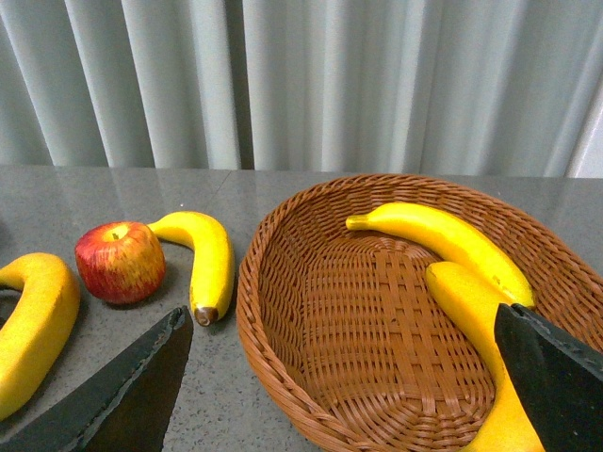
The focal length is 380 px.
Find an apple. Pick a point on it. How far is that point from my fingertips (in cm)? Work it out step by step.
Where the fingertips would meet: pixel (332, 314), depth ≈ 10.0 cm
Apple: pixel (120, 259), depth ≈ 31.3 cm
Forward = object depth - fingertip depth = 31.3 - 10.0 = 21.3 cm
Right of the fingertips ≈ -16.1 cm
Down from the fingertips ≈ 0.2 cm
Straight-line distance = √(forward² + right² + down²) = √(21.3² + (-16.1)² + 0.2²) = 26.7 cm
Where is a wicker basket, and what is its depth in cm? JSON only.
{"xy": [350, 346], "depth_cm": 28.3}
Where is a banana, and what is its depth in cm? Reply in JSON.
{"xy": [34, 334], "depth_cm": 26.4}
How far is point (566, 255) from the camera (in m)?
0.293
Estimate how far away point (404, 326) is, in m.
0.301
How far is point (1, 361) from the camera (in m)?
0.243
